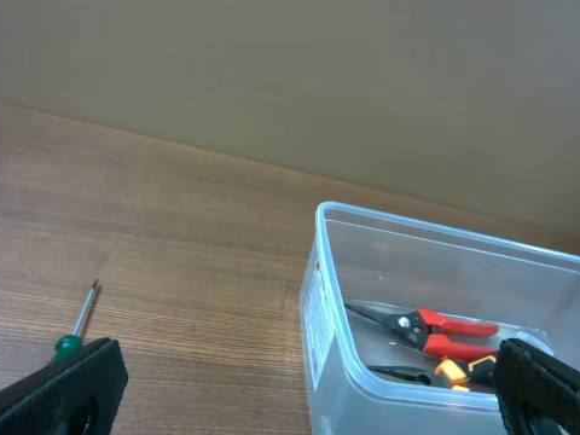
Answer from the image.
less depth (the spot at x=491, y=32 vs the spot at x=509, y=313)	The spot at x=509, y=313.
range to the spot at x=253, y=160	619 mm.
estimated depth of the spot at x=181, y=116	588 mm.
